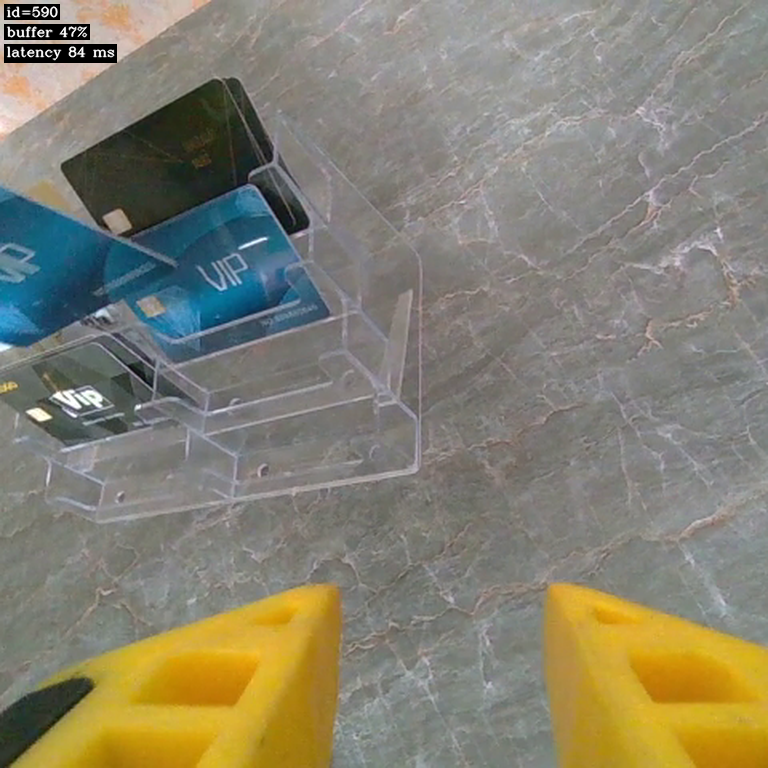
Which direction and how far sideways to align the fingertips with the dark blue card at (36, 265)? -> 0.111 m to the left.
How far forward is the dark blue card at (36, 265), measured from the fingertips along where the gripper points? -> About 0.097 m.
